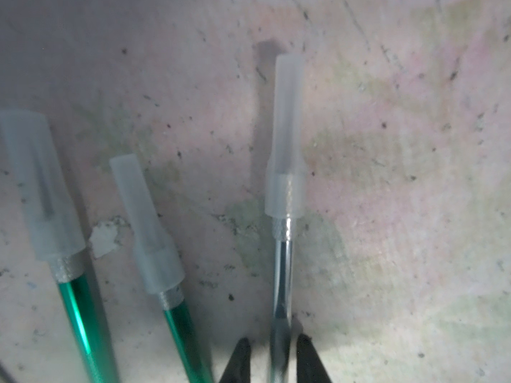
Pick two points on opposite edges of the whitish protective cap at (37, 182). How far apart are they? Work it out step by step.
True span ≈ 1.4 cm
Opposite edges: (18, 188), (62, 175)
Apparent span = √((62 - 18)² + (188 - 175)²) = 46 px
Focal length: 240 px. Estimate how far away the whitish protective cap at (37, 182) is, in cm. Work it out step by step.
Depth = focal length · true span / apparent span = 240 · 1.4 / 46 = 7.3 cm
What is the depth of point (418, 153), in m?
0.076
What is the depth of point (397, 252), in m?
0.084
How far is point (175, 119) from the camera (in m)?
0.071
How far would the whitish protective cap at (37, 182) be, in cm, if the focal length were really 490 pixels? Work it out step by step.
Depth = focal length · true span / apparent span = 490 · 1.4 / 46 = 14.9 cm
